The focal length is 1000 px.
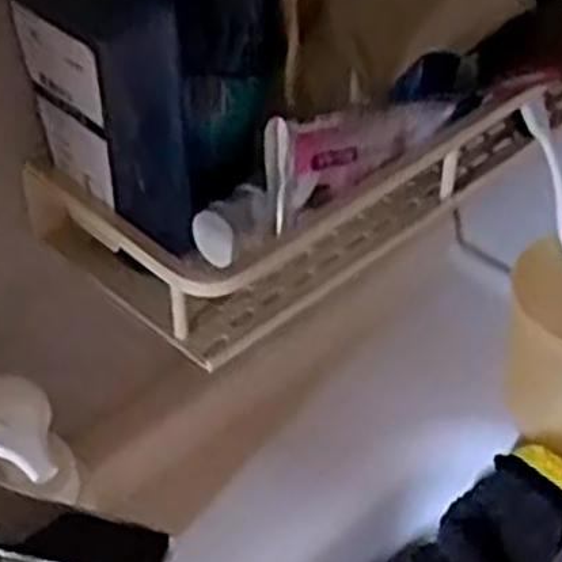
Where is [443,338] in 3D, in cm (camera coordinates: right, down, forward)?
(10.6, 3.8, 65.3)

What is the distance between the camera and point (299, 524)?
0.579 meters

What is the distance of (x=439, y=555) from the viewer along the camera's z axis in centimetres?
54.8

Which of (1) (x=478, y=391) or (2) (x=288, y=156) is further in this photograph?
(1) (x=478, y=391)

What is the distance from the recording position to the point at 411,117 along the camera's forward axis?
1.425 feet

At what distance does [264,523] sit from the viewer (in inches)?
22.76

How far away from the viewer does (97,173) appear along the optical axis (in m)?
0.399

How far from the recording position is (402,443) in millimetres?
599

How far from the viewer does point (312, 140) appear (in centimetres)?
39.8

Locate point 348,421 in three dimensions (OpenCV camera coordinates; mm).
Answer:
(41, 85, 601)

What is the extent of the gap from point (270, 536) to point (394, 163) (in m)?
0.255

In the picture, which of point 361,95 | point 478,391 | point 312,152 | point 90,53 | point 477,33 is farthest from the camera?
point 478,391

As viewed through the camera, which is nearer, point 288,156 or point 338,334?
point 288,156

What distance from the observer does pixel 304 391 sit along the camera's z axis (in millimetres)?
607

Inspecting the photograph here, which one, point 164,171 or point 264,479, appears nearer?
point 164,171

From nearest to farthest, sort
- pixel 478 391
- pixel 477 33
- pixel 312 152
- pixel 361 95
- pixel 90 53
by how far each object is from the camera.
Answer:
1. pixel 90 53
2. pixel 312 152
3. pixel 361 95
4. pixel 477 33
5. pixel 478 391

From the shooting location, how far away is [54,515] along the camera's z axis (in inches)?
14.39

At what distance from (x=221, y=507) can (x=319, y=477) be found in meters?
0.060

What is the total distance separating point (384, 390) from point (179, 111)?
0.865 ft

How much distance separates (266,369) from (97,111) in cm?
26.5

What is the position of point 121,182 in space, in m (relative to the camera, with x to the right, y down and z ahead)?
(-0.061, -0.037, 0.395)

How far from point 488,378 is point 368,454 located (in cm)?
9.3

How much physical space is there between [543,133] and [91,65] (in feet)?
0.761
